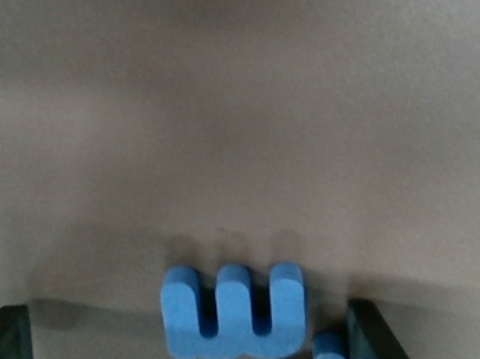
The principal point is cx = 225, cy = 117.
From the gripper camera's point of view, where exactly is the blue comb-shaped letter? Please answer with x, y, z in metres using the axes x right, y up, z backward. (0.002, -0.048, -0.133)
